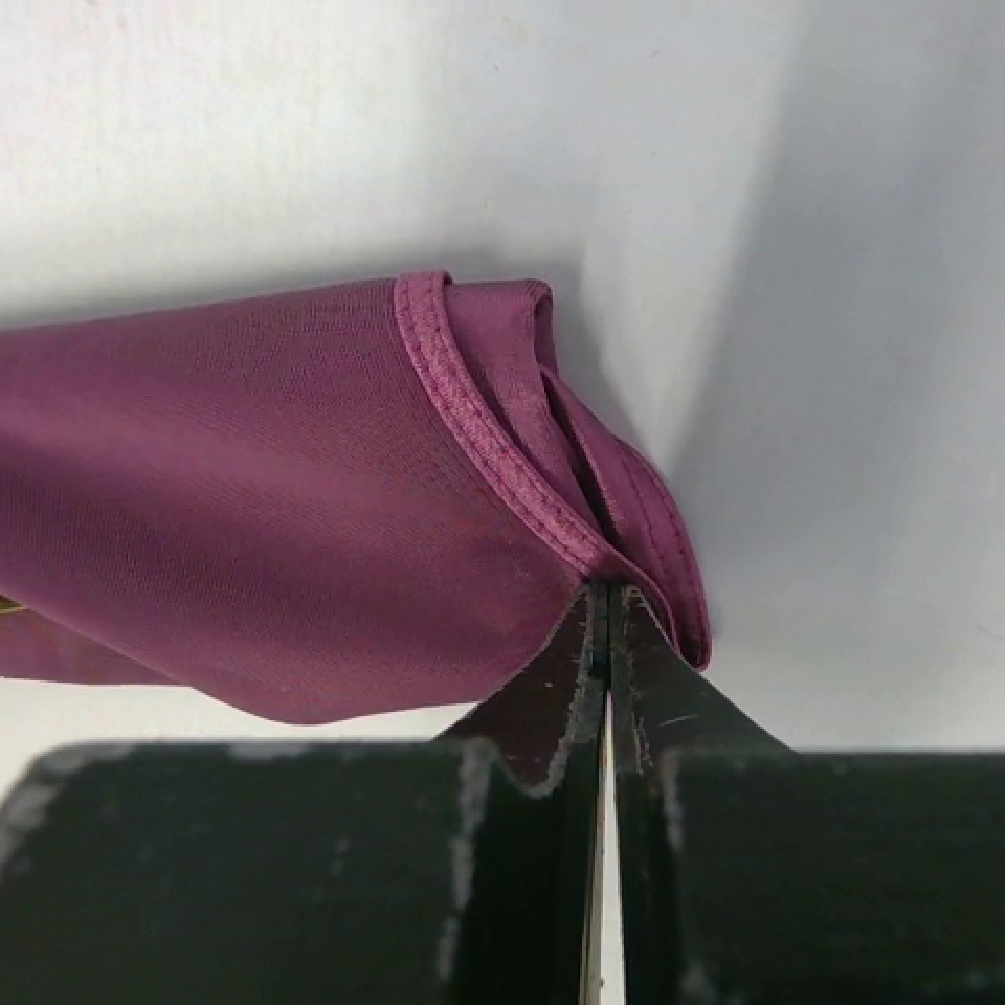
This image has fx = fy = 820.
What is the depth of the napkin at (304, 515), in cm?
16.1
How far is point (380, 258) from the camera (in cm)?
14.4
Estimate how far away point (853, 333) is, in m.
0.122
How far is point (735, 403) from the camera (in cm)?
13.2
